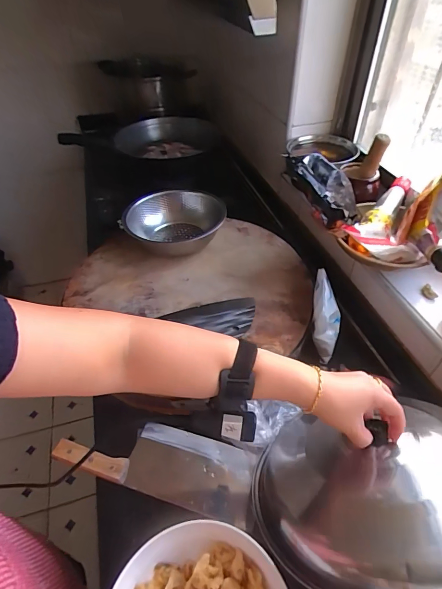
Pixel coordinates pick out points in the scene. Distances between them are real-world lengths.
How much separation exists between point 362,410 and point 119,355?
26.3 centimetres

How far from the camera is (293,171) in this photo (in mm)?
590

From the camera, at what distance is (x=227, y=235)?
2.782 feet

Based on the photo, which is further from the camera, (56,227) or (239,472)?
(56,227)

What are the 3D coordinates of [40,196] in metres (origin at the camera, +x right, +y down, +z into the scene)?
(-0.896, -0.486, 1.773)

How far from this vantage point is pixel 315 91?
1113 mm

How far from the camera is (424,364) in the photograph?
0.597 metres

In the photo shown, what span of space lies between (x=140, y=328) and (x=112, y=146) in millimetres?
833

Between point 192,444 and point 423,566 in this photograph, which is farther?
point 192,444

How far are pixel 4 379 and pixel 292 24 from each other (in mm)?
999

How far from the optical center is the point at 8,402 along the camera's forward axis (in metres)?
1.469

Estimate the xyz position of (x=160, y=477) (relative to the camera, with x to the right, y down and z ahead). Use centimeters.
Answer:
(-9.0, 27.2, 53.2)

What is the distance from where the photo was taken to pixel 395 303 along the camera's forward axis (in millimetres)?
659

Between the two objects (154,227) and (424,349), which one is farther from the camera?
(154,227)

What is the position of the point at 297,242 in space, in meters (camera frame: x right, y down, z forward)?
(0.219, -0.148, 1.020)

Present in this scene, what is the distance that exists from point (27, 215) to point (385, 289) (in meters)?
1.791

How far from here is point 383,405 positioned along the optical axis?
38.9 centimetres

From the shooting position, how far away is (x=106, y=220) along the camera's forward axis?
1064 millimetres

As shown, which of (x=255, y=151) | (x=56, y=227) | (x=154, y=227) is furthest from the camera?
(x=56, y=227)

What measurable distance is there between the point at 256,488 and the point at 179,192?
650 millimetres

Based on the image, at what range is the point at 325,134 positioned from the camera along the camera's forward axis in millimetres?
916

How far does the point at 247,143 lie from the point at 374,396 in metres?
1.090

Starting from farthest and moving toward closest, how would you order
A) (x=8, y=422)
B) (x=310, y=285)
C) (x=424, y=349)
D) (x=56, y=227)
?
(x=56, y=227), (x=8, y=422), (x=310, y=285), (x=424, y=349)
